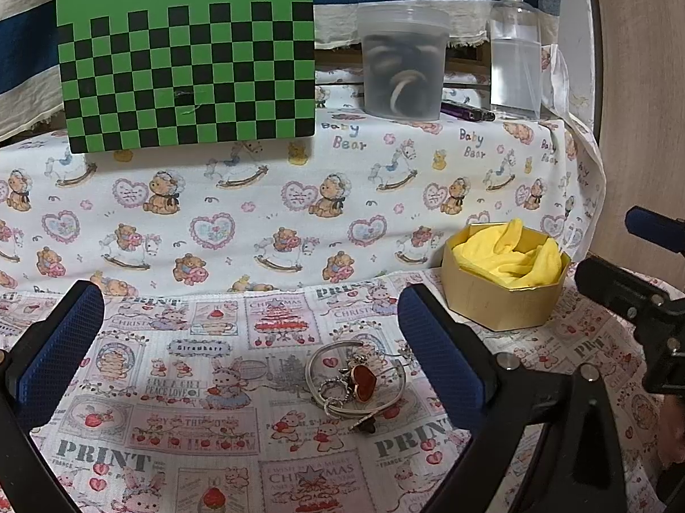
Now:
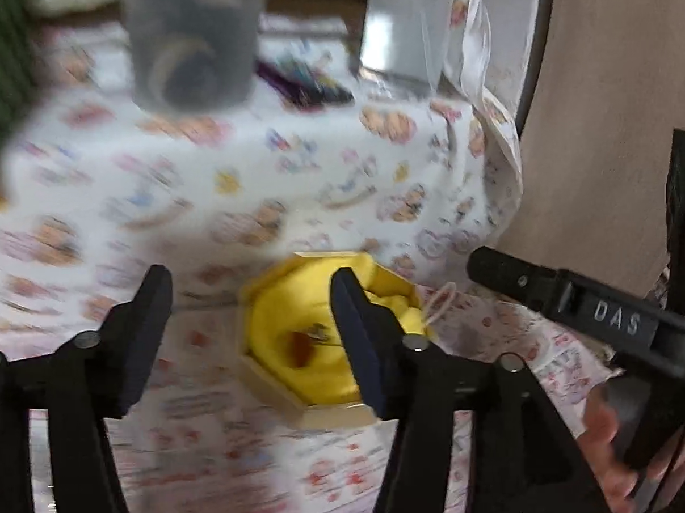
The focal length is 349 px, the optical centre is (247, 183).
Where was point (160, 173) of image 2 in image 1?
[405, 149]
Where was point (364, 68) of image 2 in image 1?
[493, 105]
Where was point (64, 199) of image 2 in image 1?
[347, 161]
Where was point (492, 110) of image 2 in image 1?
[577, 125]
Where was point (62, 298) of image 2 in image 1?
[311, 252]
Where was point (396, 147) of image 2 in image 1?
[524, 146]
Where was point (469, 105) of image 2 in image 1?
[561, 120]
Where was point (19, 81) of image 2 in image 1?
hidden
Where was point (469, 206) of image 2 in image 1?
[572, 204]
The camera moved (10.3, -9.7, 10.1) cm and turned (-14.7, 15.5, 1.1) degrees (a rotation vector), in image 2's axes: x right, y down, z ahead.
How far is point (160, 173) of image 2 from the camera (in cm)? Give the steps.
Match in image 1: (405, 149)
Lens distortion: too large to triangulate
Depth ≈ 18.0 cm
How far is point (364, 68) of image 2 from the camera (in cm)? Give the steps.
Match in image 1: (493, 105)
Lens distortion: too large to triangulate
Depth ≈ 27.2 cm
